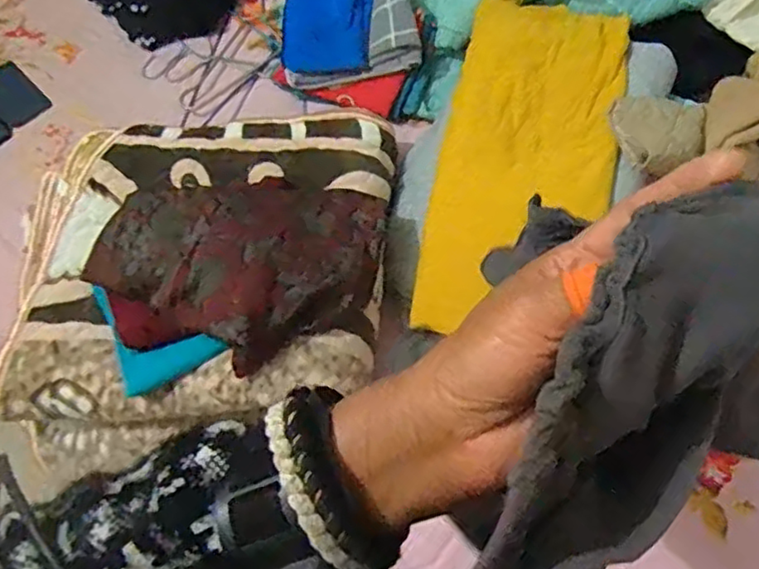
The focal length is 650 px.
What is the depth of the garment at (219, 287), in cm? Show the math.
Edge pixels: (82, 276), (377, 276)
Actual size: about 38.9 cm
Apparent size = 377 - 82 = 295 px
Depth = focal length * actual size / apparent size = 650 * 38.9 / 295 = 85.7 cm
